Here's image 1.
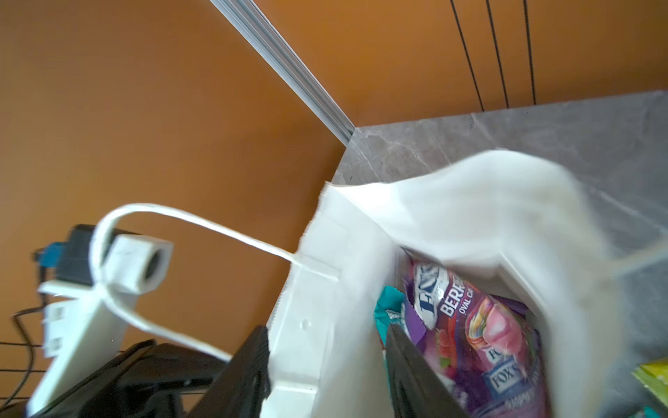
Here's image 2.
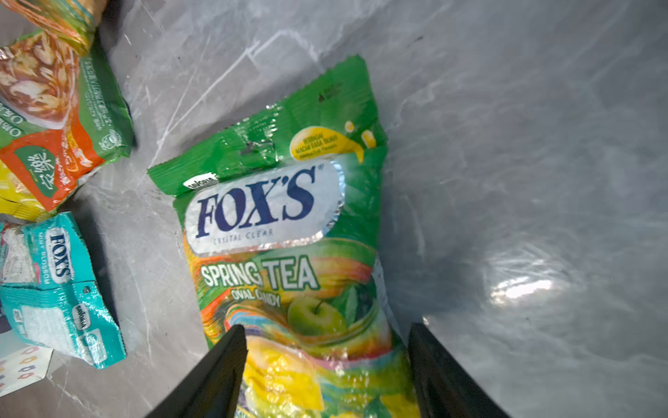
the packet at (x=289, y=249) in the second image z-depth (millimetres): 89
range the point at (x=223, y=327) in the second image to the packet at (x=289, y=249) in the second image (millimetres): 61
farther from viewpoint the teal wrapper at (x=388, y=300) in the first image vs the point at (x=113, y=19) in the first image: point at (x=113, y=19) in the first image
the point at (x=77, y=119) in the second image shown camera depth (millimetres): 162
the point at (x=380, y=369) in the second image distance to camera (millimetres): 84
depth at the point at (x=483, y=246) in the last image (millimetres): 94
